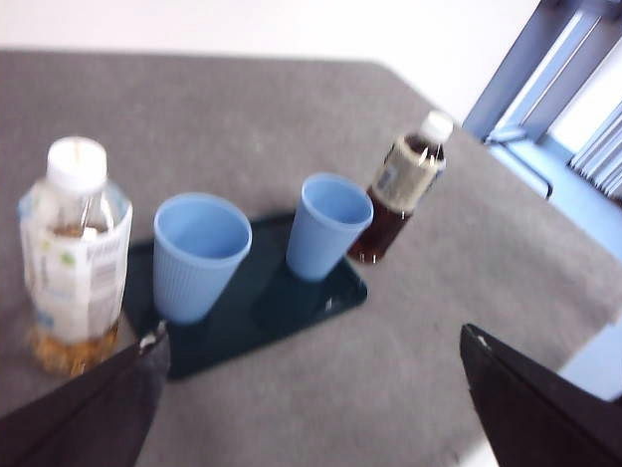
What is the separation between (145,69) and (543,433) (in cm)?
79.6

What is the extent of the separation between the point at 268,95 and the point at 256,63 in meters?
0.12

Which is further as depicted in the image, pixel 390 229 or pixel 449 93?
pixel 449 93

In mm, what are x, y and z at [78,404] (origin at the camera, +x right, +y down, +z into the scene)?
(-43, 32, 85)

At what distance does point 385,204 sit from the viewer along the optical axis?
1.781ft

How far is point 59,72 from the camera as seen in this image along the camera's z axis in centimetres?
66.1

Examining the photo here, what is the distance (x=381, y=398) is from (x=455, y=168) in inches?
22.18

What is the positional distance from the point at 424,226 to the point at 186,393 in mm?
455

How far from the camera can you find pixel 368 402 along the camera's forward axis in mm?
462

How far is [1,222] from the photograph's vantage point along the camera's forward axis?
1.505ft

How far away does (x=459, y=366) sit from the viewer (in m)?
0.54

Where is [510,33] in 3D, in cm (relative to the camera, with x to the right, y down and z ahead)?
(69.7, -70.1, 158.0)

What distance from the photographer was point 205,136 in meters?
0.68

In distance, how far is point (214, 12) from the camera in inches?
32.32

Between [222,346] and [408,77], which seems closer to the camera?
[222,346]

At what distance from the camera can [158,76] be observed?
29.40 inches

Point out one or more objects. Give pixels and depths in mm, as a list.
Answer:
- yellow bottle (75, 255): 276 mm

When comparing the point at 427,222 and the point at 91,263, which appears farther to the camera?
the point at 427,222
